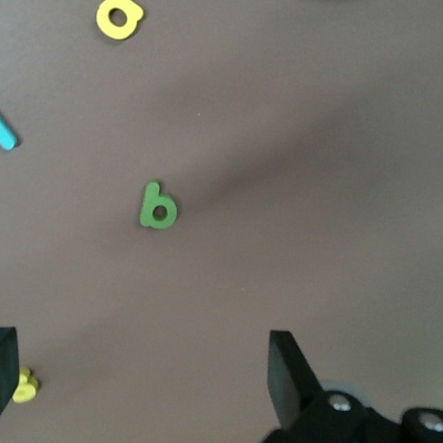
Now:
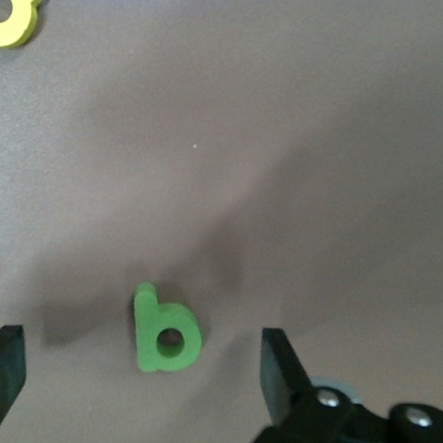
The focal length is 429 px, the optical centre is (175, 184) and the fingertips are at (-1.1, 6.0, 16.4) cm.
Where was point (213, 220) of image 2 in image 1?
[198, 154]
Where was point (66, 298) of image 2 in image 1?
[108, 179]
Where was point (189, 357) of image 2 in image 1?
[168, 222]
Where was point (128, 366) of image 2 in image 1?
[134, 221]
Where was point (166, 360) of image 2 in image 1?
[155, 222]
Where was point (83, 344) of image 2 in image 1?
[111, 205]
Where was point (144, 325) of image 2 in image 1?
[148, 202]
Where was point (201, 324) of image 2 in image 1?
[179, 206]
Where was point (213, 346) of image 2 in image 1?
[182, 220]
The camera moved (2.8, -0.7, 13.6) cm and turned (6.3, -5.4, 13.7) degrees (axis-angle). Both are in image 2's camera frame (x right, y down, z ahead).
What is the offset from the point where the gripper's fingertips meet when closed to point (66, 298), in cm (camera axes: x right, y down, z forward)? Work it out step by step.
In image 1: (108, 179)
Lens distortion: small
With the camera's turn undone = (108, 179) rotated by (-6.3, 5.4, -13.7) degrees = (155, 237)
Parallax in x = 155 - 66 = 89 px
Pixels from centre = 155 - 175 = -20 px
Depth = (focal length · move right - pixels from centre · move ahead) / parallax = (429 · 2.8 - (-20) · 13.6) / 89 = (1201.2 - (-272)) / 89 = 1473.2 / 89 = 16.6 cm
Right of the camera = (x - centre x) · depth / focal length = (66 - 175) · 16.6 / 429 = -4.2 cm
Down from the camera = (y - centre y) · depth / focal length = (298 - 184) · 16.6 / 429 = 4.4 cm
From the fingertips = (right, down, depth) - fingertips = (-4.2, 4.4, 16.6) - (-1.1, 6.0, 16.4) = (-3.1, -1.6, 0.2) cm
Would the fingertips close on that exact spot? maybe
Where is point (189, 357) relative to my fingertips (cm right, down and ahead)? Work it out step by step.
In image 1: (168, 222)
Lens distortion: small
With the camera's turn undone = (168, 222) rotated by (-6.3, 5.4, -13.7) degrees = (223, 266)
Parallax in y = 266 - 357 = -91 px
Pixels from centre = 266 - 184 = 82 px
Depth = (focal length · move down - pixels from centre · move ahead) / parallax = (429 · (-0.7) - 82 · 13.6) / (-91) = (-300.3 - 1115.2) / (-91) = -1415.5 / (-91) = 15.6 cm
Right of the camera = (x - centre x) · depth / focal length = (189 - 175) · 15.6 / 429 = 0.5 cm
Down from the camera = (y - centre y) · depth / focal length = (357 - 184) · 15.6 / 429 = 6.3 cm
From the fingertips = (right, down, depth) - fingertips = (0.5, 6.3, 15.6) - (-1.1, 6.0, 16.4) = (1.6, 0.3, -0.8) cm
Would the fingertips close on that exact spot? yes
